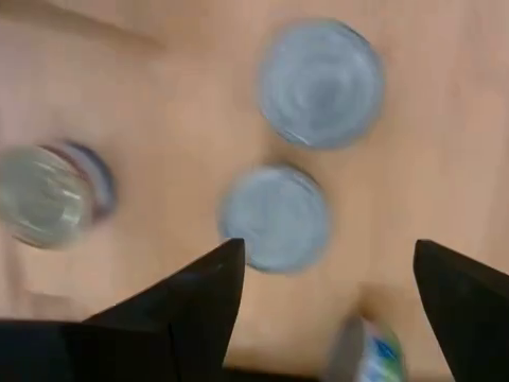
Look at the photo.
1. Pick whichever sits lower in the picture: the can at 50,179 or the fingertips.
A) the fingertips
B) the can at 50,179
A)
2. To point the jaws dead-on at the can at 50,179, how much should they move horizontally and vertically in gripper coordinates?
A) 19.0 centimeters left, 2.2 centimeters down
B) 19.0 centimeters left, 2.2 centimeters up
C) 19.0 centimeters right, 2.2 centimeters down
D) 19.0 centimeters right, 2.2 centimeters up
A)
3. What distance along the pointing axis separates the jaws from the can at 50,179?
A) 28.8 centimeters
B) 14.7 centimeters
B)
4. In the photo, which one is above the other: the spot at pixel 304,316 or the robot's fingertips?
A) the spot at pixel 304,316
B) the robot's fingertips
B)
